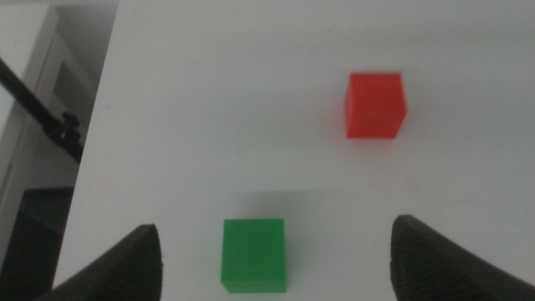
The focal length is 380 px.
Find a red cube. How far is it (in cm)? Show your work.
Pixel: (375, 104)
Edges: (375, 72), (375, 139)
Span in the image = 139 - 72 = 67 px
Actual span ≈ 7.0 cm
Depth = focal length · actual span / span in the image = 380 · 7.0 / 67 = 39.7 cm
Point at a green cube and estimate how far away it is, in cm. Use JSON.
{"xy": [252, 254], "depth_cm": 29.6}
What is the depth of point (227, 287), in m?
0.306
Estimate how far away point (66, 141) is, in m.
0.501
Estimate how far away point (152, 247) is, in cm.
10.8
